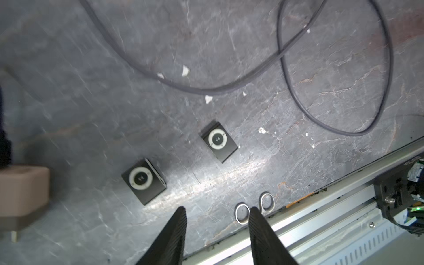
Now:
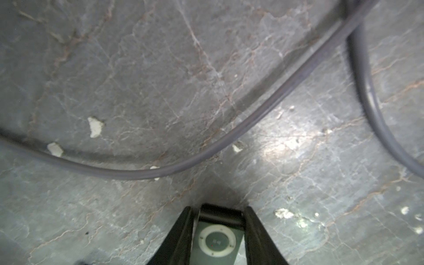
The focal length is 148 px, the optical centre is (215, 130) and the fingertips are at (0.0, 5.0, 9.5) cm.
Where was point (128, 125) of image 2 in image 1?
[201, 73]
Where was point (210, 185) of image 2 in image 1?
[231, 110]
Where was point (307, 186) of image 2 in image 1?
[270, 116]
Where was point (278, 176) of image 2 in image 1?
[260, 109]
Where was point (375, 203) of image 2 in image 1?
[296, 129]
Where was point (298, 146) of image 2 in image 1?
[267, 97]
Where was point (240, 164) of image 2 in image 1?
[245, 101]
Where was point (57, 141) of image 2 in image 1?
[163, 73]
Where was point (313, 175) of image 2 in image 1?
[273, 111]
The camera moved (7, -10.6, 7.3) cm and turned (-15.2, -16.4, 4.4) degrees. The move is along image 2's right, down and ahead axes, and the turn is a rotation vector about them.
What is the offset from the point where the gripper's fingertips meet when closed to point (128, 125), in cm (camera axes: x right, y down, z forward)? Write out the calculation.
Same point in image 1: (201, 73)
Lens distortion: small
With the camera's turn undone = (201, 73) rotated by (15.2, 16.4, -4.4) degrees = (238, 20)
Parallax in x = 238 − 128 = 110 px
Pixels from centre = 238 − 215 = 23 px
Depth = (focal length × move right − pixels from centre × move ahead) / parallax = (148 × 7 − 23 × 7.3) / 110 = (1036 − 167.9) / 110 = 868.1 / 110 = 7.9 cm
Right of the camera = (x − centre x) × depth / focal length = (128 − 215) × 7.9 / 148 = -4.6 cm
Down from the camera = (y − centre y) × depth / focal length = (125 − 130) × 7.9 / 148 = -0.3 cm
Offset = (right, down, depth) − fingertips = (-4.6, -0.3, 7.9) − (0.0, 5.0, 9.5) = (-4.6, -5.3, -1.6) cm
Between the fingers? no
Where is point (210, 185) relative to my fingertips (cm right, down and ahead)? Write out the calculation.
Same point in image 1: (231, 110)
Lens distortion: small
With the camera's turn undone = (231, 110) rotated by (15.2, 16.4, -4.4) degrees = (276, 61)
Parallax in y = 61 − 185 = -124 px
Pixels from centre = 61 − 130 = -69 px
Depth = (focal length × move down − pixels from centre × move ahead) / parallax = (148 × (-10.6) − (-69) × 7.3) / (-124) = (-1568.8 − (-503.7)) / (-124) = -1065.1 / (-124) = 8.6 cm
Right of the camera ≈ -0.3 cm
Down from the camera ≈ 3.0 cm
Offset = (right, down, depth) − fingertips = (-0.3, 3.0, 8.6) − (0.0, 5.0, 9.5) = (-0.3, -2.0, -0.9) cm
Between the fingers? no
